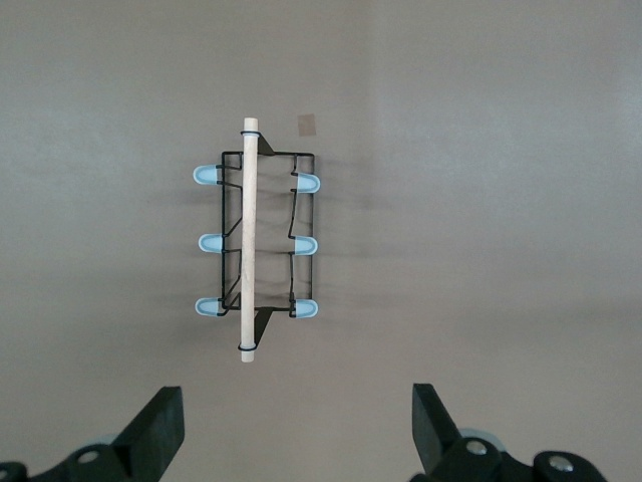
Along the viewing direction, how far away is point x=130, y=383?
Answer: 587 mm.
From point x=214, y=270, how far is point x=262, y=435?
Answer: 267 mm.
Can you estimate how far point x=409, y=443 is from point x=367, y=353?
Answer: 162 mm.
